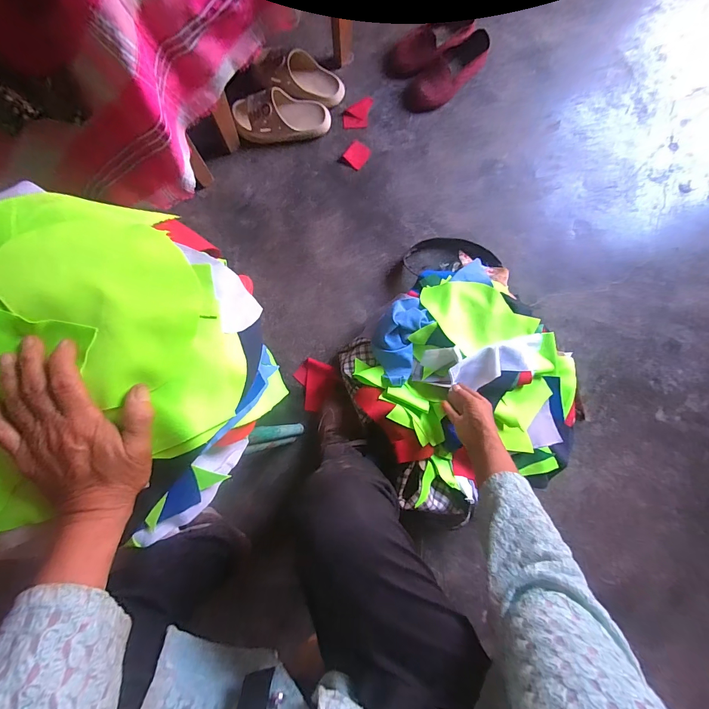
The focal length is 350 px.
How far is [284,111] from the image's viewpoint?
2.519 ft

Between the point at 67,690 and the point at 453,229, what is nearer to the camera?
the point at 67,690

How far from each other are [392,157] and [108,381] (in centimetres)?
79.0

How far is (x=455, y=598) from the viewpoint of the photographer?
72.8 cm

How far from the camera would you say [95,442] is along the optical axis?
28.5 centimetres

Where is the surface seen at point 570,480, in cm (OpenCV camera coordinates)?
(48.3, 28.1, 77.9)

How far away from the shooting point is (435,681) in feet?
0.98

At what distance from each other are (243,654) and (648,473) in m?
0.90

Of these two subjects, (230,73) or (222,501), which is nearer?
(230,73)

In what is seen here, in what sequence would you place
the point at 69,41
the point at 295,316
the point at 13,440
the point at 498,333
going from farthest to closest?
the point at 295,316
the point at 498,333
the point at 69,41
the point at 13,440

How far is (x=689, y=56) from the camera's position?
34.96 inches

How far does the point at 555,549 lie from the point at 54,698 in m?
0.42

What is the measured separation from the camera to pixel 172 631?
0.38 metres

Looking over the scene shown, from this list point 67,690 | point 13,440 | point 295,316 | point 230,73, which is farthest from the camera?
point 295,316

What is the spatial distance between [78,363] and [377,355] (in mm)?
495

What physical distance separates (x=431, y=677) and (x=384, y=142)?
3.122 ft

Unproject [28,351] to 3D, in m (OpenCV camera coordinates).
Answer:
(-0.272, -0.002, 0.291)

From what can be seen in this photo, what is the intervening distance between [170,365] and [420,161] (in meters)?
0.77

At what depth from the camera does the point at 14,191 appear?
330 millimetres

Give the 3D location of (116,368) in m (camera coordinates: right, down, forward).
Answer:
(-0.205, 0.012, 0.299)

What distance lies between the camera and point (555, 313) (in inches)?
32.27

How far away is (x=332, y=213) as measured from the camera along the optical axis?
2.664 feet

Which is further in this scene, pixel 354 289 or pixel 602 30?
pixel 602 30
